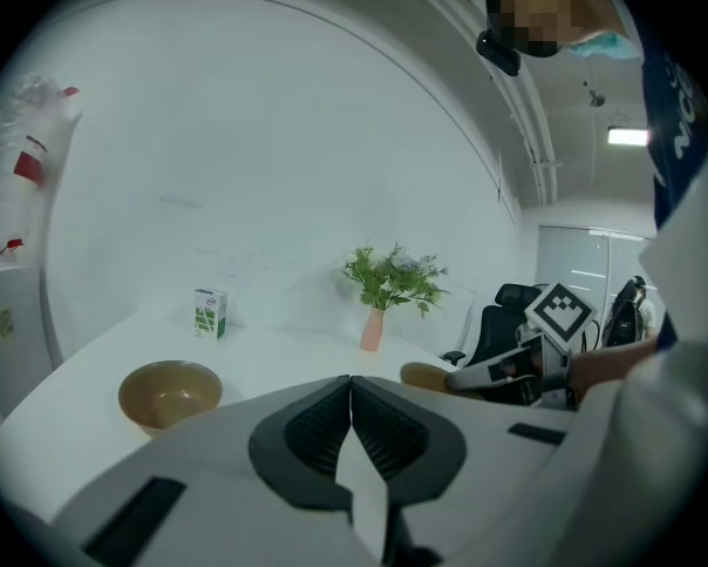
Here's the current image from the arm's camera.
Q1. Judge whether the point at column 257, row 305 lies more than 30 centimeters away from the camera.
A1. yes

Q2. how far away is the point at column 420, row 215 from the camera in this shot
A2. 76.7 centimeters

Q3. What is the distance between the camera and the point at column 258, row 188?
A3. 41.4 centimeters

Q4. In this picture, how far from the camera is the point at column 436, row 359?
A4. 54.4 centimeters

